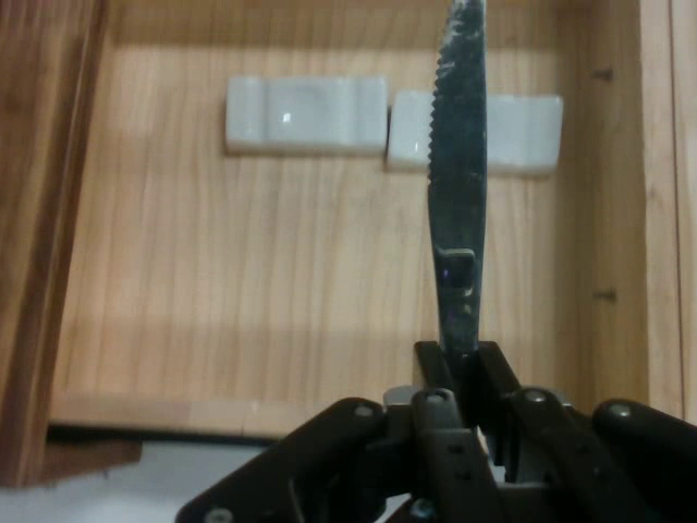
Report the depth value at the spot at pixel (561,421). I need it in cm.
12.7
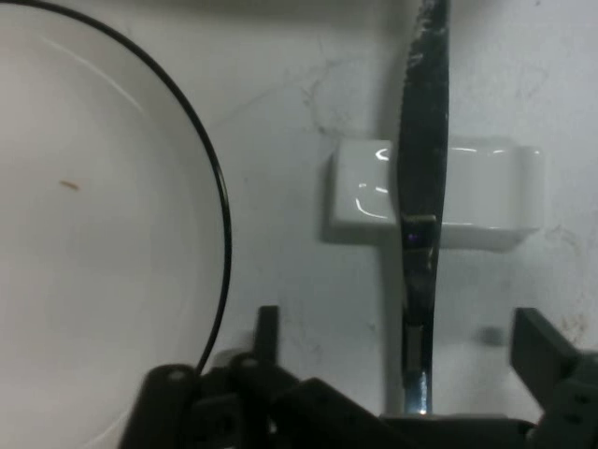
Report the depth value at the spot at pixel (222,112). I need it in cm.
21.8
